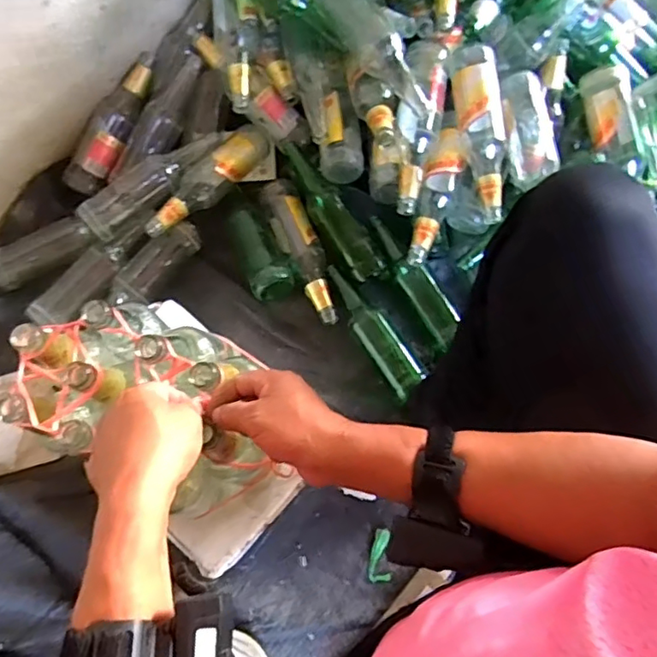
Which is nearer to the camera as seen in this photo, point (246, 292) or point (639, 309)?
point (639, 309)

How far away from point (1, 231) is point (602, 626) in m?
1.03

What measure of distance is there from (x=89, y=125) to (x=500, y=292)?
0.79 m

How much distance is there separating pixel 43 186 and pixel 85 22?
27.3 centimetres

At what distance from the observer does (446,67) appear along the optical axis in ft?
2.88

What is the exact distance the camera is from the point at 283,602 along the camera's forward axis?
80.0 centimetres

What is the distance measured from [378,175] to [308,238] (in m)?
0.15

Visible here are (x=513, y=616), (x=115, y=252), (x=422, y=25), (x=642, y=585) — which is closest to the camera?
(x=642, y=585)

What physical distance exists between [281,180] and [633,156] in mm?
569

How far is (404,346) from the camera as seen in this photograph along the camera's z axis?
0.87 metres

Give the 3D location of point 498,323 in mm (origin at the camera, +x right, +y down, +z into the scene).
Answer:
(154, -4, 510)

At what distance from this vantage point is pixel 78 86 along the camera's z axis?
0.91 m

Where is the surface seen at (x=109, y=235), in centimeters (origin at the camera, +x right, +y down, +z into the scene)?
(-35.2, -14.9, 90.3)

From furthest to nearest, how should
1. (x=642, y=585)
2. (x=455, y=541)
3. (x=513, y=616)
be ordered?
(x=455, y=541) → (x=513, y=616) → (x=642, y=585)

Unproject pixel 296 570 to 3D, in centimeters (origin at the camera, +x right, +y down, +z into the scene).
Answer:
(-4.7, 35.6, 82.7)

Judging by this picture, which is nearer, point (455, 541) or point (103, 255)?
point (455, 541)

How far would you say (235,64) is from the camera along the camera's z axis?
0.88 meters

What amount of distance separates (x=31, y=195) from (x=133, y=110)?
0.742 ft

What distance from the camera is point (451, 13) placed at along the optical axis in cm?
82.8

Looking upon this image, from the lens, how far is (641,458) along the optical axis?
359 mm

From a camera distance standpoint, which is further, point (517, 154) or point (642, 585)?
point (517, 154)

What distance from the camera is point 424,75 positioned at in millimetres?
891

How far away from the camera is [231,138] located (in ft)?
3.17
